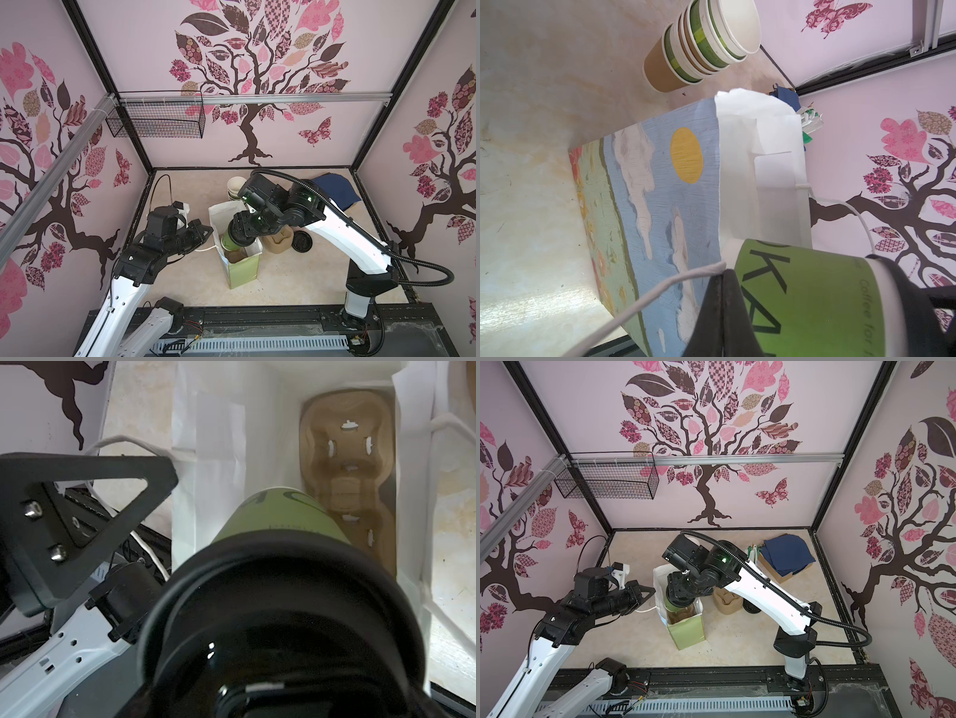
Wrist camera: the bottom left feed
Question: How much farther from the viewer is the spot at pixel (x=211, y=365) than the spot at pixel (x=395, y=676), in centimetres? Number only.
Answer: 11.3

Question: How far are the spot at pixel (x=21, y=487) and the spot at pixel (x=395, y=676) from each other, in centimetres? Number only.
Answer: 15.6

Question: What depth does the camera see the spot at pixel (x=21, y=487) at, in centimetres? Number only.
Answer: 14.3

